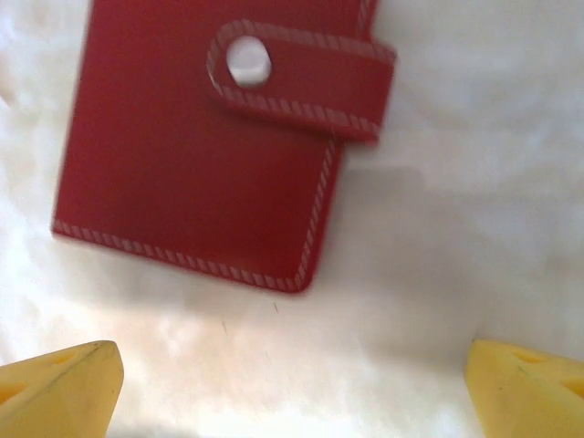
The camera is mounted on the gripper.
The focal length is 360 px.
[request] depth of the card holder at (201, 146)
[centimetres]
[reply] The depth is 9.1 centimetres.
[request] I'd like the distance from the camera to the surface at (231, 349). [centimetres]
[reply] Somewhere near 10.8 centimetres.
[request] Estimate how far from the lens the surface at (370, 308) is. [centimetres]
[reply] Looks like 10.0 centimetres.
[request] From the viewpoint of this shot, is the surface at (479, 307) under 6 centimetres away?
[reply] No
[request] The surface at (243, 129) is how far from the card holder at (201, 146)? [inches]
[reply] Close to 0.5 inches.
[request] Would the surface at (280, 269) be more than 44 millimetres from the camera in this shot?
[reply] Yes
